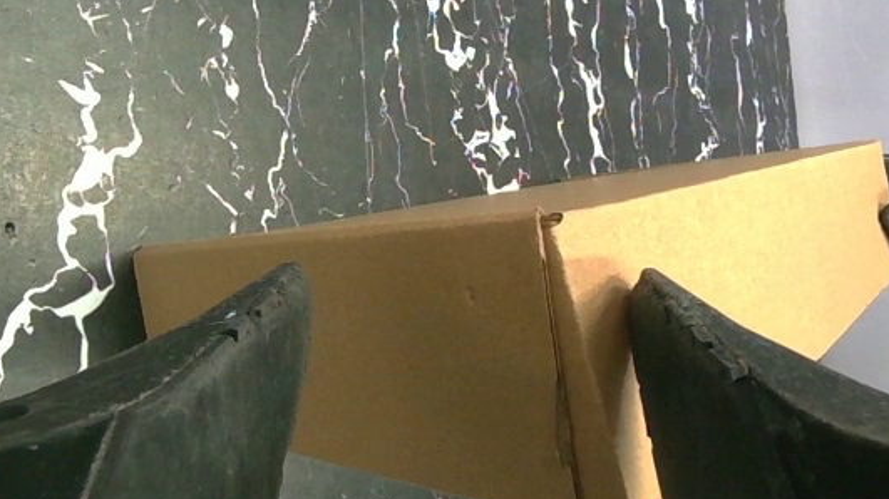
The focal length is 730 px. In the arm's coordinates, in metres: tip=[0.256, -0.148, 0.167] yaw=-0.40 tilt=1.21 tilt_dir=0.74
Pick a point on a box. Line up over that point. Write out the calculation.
Box: pixel (467, 387)
Going straight down, the gripper lands at: (465, 278)
Error right in the picture ≈ 0.002 m
Error up in the picture ≈ -0.022 m
Picture right, in the arm's axes = (cos(yaw), sin(yaw)) = (cos(-0.40), sin(-0.40)) = (0.921, -0.389)
Picture up, in the arm's axes = (-sin(yaw), cos(yaw)) = (0.389, 0.921)
Move = error right × picture right + error up × picture up = 0.002 × (0.921, -0.389) + (-0.022) × (0.389, 0.921) = (-0.007, -0.021) m
Goal = tip + move = (0.256, -0.148) + (-0.007, -0.021) = (0.249, -0.169) m
Distance to move = √((-0.007)² + (-0.021)²) = 0.022 m
Lined up before the move (within 0.02 m)? 0.022 ≥ 0.02, so no
